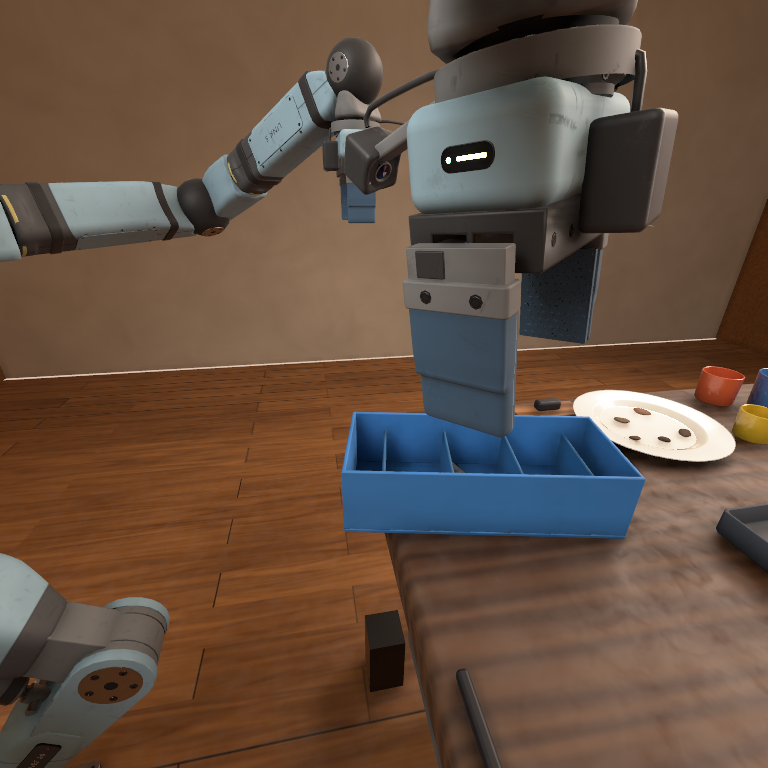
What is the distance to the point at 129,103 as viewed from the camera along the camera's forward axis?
7.639 ft

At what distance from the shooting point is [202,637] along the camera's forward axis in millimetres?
1176

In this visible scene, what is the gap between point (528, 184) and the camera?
0.12m

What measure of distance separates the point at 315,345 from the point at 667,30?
3.25m

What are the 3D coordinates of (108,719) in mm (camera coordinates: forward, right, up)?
(690, -479, -583)

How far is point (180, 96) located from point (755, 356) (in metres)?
4.74

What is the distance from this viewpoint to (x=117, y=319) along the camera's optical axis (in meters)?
2.80

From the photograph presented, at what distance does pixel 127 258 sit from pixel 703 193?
4389mm

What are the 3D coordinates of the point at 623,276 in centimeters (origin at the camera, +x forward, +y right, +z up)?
(338.7, 204.3, 91.7)

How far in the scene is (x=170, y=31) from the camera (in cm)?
223.2

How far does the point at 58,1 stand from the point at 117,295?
1.56m

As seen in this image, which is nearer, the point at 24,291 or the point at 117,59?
the point at 117,59

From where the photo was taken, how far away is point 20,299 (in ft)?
8.67

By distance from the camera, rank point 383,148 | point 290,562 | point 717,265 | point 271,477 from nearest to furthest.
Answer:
point 383,148 < point 290,562 < point 271,477 < point 717,265

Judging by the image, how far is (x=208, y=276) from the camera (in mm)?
2794

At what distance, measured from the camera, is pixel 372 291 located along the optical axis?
3.05 metres

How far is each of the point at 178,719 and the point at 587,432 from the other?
3.893 ft

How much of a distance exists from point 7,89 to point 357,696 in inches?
133.52

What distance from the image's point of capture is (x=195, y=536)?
1.53 m

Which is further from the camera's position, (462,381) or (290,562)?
(290,562)

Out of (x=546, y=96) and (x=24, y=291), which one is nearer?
(x=546, y=96)

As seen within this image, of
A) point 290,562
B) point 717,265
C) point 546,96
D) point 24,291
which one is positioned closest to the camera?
point 546,96

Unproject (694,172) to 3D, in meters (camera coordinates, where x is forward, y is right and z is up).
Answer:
(3.122, 2.441, 1.663)
